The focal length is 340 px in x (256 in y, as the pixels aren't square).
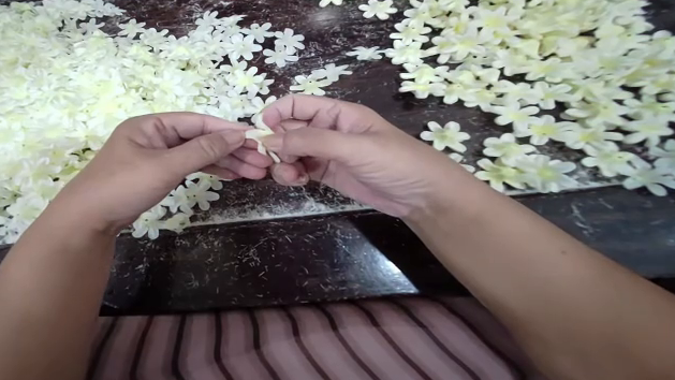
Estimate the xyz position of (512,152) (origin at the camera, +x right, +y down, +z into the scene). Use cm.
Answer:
(12.2, -4.2, 31.0)

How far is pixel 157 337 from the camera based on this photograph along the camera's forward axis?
0.215 metres

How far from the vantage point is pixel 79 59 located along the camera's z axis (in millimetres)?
229

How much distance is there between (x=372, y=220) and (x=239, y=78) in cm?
18.8

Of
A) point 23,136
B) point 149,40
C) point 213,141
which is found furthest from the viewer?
point 149,40

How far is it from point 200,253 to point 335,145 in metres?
0.161

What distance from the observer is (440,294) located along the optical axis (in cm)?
28.7

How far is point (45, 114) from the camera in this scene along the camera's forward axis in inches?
7.88

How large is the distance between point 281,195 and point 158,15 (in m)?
0.288

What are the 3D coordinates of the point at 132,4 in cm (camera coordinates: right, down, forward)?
(-21.4, -27.3, 28.5)

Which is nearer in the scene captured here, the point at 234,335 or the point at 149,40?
the point at 234,335

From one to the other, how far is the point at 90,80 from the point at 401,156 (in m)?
0.241

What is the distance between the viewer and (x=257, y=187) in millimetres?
277

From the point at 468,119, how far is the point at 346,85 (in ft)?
0.331

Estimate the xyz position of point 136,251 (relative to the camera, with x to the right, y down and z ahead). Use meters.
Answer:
(-0.149, 0.067, 0.247)

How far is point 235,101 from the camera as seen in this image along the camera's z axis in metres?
0.273

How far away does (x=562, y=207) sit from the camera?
315mm

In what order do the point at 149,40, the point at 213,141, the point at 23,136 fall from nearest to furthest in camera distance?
the point at 213,141
the point at 23,136
the point at 149,40

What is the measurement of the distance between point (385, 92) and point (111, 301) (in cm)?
31.4

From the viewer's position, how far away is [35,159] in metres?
0.200

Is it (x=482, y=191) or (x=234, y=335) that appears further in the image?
(x=234, y=335)

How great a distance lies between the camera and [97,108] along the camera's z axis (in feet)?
0.710
